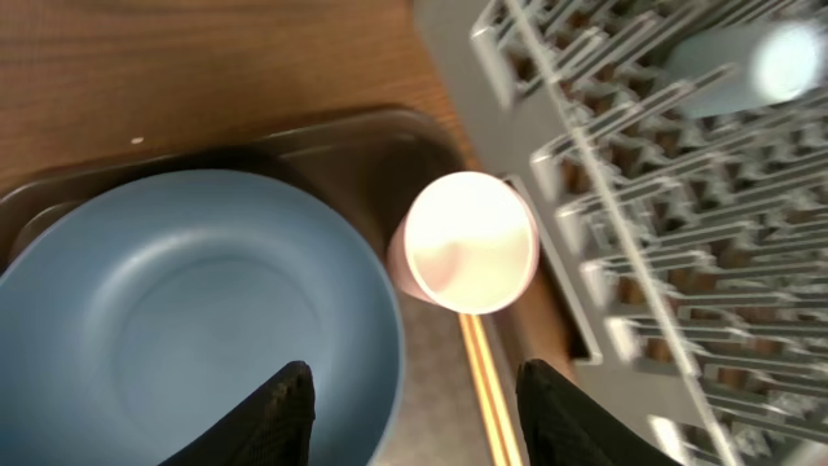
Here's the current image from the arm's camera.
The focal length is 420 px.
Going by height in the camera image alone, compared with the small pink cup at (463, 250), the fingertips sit lower.
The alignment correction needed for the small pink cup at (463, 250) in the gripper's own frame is 3.1 cm to the right and 6.0 cm down.
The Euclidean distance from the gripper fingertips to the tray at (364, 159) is 23.0 cm.
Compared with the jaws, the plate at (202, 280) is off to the left.
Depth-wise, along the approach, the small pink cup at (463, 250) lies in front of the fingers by 17.3 cm.
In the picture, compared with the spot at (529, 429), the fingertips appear higher.
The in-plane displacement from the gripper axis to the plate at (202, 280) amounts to 13.2 cm to the left and 6.7 cm down.
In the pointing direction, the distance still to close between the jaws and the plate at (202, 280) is 14.8 cm.
